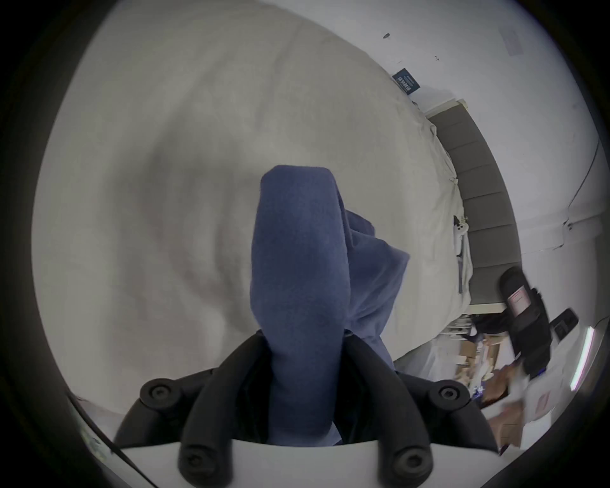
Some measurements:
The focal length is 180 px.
The depth of pixel (438, 148) minus the depth of pixel (424, 219) comes out to 28 centimetres.
